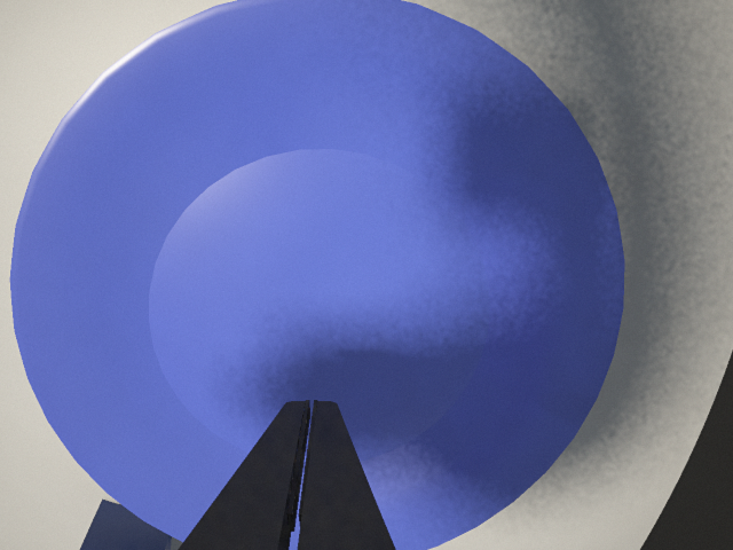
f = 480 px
Q: Lining up with the surface at (58,225) — what's the left/right and up/down move for the gripper?
Options: 7.7 centimeters right / 4.2 centimeters up | 7.7 centimeters left / 4.2 centimeters up | 7.7 centimeters right / 4.2 centimeters down | 7.7 centimeters left / 4.2 centimeters down
A: 7.7 centimeters left / 4.2 centimeters up
Q: would 2 centimeters of forward travel leave the gripper short of the surface at (221,102)
Options: Yes | No
A: Yes
Q: Do I correct left or right to get aligned with the surface at (706,163)?
Options: right | left
A: right
Q: Find the left/right offset of the surface at (221,102) relative to the tips of the gripper.
Options: 2.6 centimeters left | 2.6 centimeters right
A: 2.6 centimeters left
Q: How far off are the gripper fingertips from the plate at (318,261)?
Options: 5.0 centimeters | 2.7 centimeters | 1.5 centimeters
A: 5.0 centimeters
